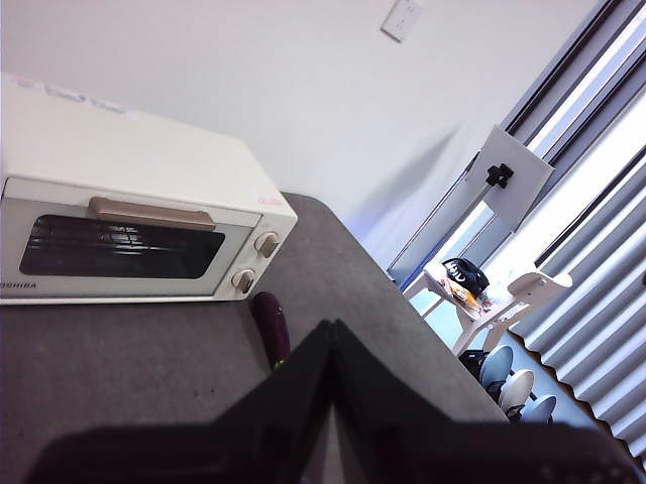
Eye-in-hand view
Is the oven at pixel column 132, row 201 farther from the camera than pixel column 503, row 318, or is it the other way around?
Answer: Pixel column 503, row 318 is further.
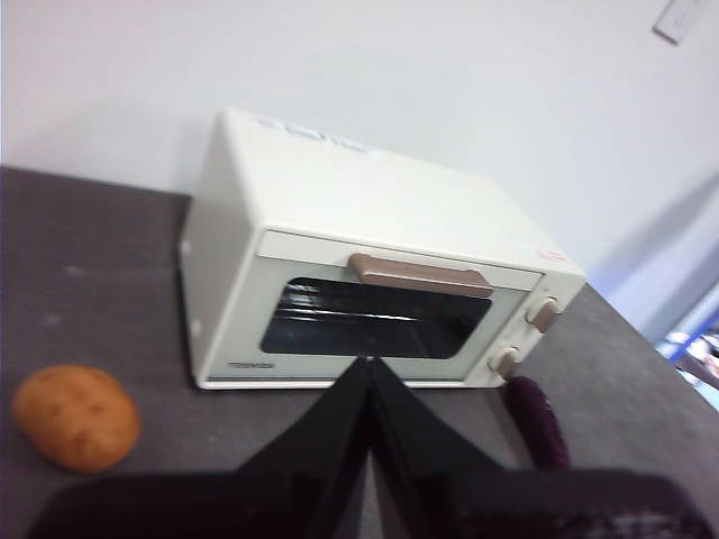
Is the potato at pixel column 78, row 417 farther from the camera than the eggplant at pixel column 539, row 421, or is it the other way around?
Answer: The eggplant is further.
